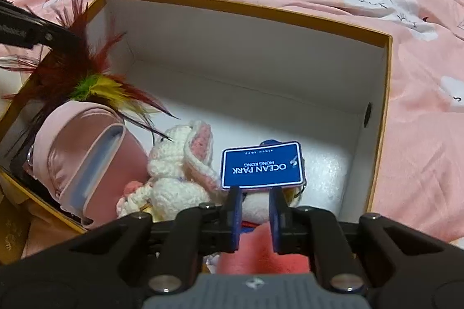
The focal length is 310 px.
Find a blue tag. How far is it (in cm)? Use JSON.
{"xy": [261, 165], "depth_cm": 22.3}
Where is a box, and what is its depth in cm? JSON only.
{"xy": [384, 98], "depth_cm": 19.3}
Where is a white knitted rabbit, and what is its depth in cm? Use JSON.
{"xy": [179, 173], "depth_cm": 20.9}
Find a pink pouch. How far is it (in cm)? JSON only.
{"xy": [84, 156], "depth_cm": 19.1}
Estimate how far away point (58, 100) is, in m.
0.24
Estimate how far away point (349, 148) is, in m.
0.29
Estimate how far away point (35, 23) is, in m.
0.16
